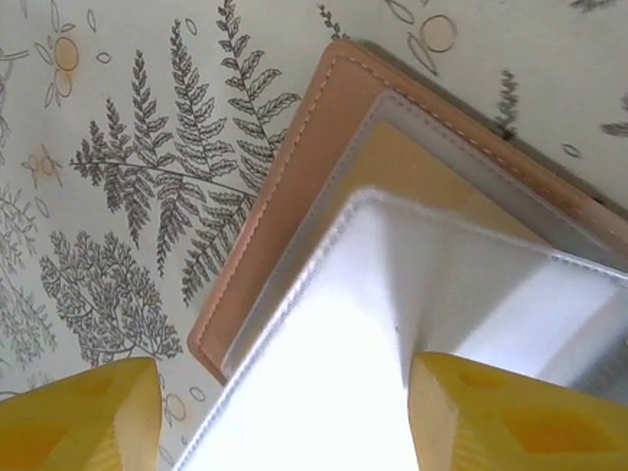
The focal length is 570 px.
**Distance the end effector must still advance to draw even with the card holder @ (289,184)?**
around 5.4 cm

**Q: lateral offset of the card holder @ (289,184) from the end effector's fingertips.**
0.2 cm to the right

